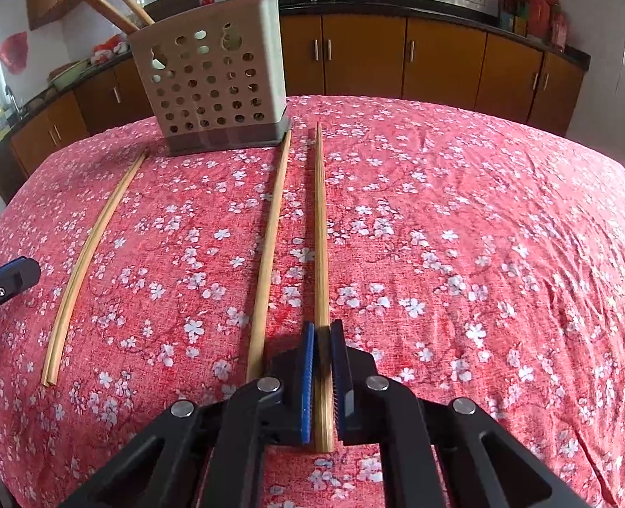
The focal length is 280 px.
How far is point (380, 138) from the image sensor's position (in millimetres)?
252

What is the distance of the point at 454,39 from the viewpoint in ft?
2.970

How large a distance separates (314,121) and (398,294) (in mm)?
218

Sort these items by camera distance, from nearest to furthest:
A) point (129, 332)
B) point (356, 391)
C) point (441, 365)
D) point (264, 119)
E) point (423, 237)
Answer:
point (356, 391)
point (441, 365)
point (129, 332)
point (423, 237)
point (264, 119)

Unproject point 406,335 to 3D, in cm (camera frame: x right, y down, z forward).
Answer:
(4.6, 4.0, 12.8)

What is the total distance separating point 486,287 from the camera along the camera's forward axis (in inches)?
5.49

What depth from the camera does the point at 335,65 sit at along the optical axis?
110.7 cm

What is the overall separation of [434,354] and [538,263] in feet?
0.354

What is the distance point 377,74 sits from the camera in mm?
1123

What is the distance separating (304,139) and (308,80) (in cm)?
117.5

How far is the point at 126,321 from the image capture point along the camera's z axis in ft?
0.461

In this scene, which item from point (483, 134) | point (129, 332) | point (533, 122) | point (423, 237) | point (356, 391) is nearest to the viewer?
point (356, 391)

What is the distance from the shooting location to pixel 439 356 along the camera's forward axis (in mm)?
118

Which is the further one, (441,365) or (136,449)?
(441,365)

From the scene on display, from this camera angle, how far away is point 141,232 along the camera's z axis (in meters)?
0.187

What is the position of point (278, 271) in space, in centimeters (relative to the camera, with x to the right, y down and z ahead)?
(-1.9, 1.0, 15.7)

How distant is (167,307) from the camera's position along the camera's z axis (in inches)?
5.72

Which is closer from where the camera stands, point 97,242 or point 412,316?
point 412,316

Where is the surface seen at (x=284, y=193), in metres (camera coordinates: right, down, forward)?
(-0.021, -0.044, 0.202)

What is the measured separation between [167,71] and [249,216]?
0.532 ft

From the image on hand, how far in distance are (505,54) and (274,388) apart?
1648 mm

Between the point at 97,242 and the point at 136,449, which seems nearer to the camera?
the point at 136,449

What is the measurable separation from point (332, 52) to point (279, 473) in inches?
55.45
